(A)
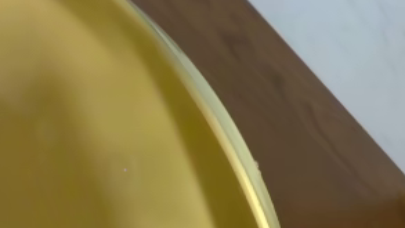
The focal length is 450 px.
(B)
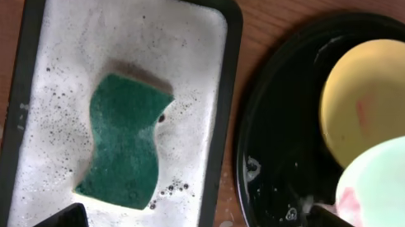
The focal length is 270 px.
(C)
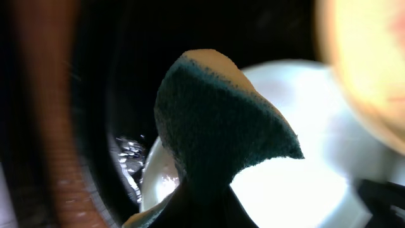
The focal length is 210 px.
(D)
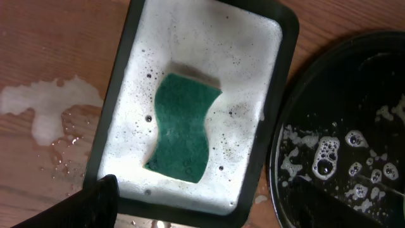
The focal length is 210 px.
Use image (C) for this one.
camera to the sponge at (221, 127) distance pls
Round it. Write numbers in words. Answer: seven centimetres
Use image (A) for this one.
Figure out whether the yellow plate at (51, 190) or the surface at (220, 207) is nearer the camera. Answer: the surface at (220, 207)
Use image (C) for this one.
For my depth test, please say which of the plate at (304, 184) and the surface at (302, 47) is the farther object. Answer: the plate at (304, 184)
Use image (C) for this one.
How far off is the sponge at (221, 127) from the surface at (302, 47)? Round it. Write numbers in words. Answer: ten centimetres
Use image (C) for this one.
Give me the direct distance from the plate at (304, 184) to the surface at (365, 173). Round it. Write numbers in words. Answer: five centimetres
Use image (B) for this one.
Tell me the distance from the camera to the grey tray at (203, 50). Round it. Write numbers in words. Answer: twenty-eight centimetres
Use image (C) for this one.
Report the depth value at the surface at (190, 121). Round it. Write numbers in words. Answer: eight centimetres
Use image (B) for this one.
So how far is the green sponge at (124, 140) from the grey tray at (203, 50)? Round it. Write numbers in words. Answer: twelve centimetres
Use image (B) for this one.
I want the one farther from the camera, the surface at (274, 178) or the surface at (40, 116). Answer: the surface at (274, 178)
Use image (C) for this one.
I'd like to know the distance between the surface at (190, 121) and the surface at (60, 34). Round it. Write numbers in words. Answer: ten centimetres
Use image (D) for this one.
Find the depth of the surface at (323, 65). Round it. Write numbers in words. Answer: twenty-eight centimetres
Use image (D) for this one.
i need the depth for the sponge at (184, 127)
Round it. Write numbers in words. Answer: twenty-four centimetres
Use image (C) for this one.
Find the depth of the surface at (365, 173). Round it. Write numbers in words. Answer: seventeen centimetres
